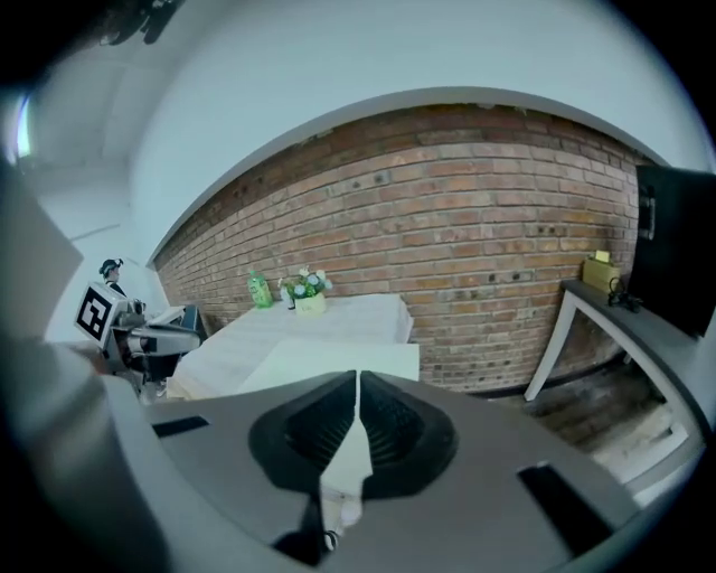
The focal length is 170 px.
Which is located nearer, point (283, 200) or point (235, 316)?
point (283, 200)

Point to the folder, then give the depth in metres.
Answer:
(326, 359), 0.312 metres

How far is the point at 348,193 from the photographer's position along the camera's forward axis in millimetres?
588

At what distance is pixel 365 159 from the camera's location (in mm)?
527

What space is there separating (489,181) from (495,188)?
1.22 inches

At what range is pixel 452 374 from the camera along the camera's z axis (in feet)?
2.534

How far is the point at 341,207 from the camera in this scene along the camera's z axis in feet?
2.013

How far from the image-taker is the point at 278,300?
875 millimetres

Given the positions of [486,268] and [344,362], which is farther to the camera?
[486,268]

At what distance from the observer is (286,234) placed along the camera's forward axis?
2.348 ft

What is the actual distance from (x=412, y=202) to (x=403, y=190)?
2.00 inches

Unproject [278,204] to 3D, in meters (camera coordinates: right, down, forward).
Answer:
(-0.376, -0.376, 0.672)

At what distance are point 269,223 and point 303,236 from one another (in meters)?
0.207

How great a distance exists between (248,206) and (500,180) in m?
1.090

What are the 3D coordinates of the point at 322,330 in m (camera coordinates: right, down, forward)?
(-0.125, 0.140, 0.529)

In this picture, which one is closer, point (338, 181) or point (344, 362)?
point (344, 362)

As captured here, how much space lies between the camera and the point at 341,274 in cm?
71.9

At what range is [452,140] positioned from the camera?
0.428 metres
